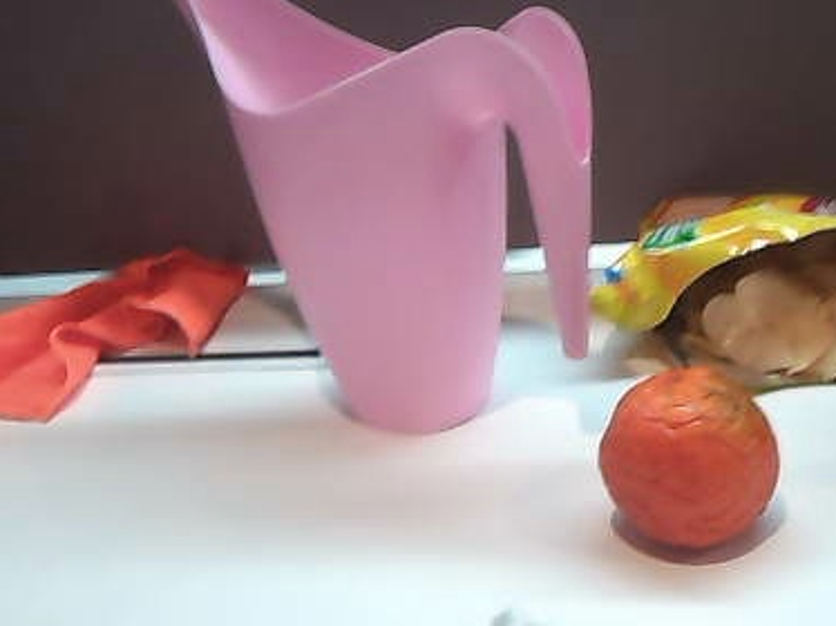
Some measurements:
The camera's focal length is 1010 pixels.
What depth would a depth sensor at the camera report for the orange at (x=691, y=459)? [mm] Just the number. 397
Is the breadth of the orange at (x=691, y=459) smaller than 36 mm? Yes or no? no
Tell me how far it is between the orange at (x=691, y=459) and the pink watering can at (x=401, y=213). [mm] Just the number. 184
